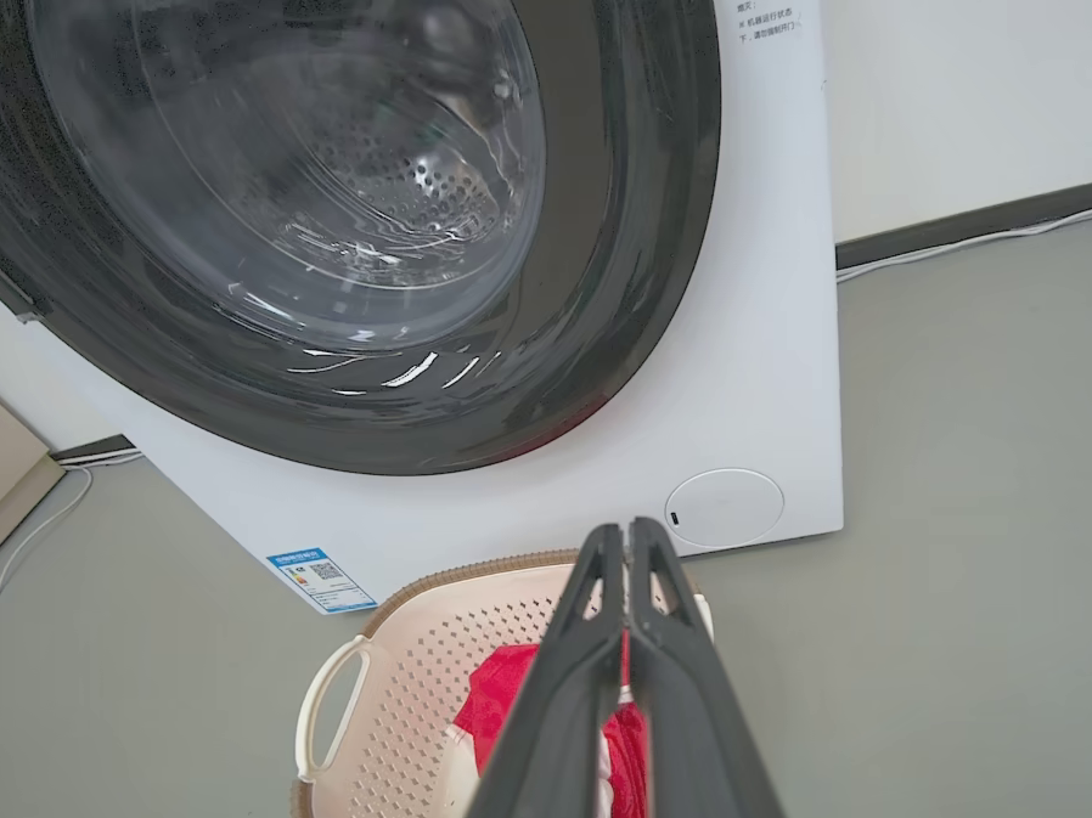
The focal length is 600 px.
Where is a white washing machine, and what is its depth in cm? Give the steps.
Pixel: (404, 241)
Endpoints: (9, 306), (836, 306)
Apparent size = 836 - 9 = 827 px
Real size ≈ 57.4 cm
Distance from the camera = focal length * real size / apparent size = 600 * 57.4 / 827 = 41.6 cm
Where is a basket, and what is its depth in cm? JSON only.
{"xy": [377, 794], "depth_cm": 46.8}
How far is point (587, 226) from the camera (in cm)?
35.6
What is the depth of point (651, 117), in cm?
30.9
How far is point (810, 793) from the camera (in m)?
0.45
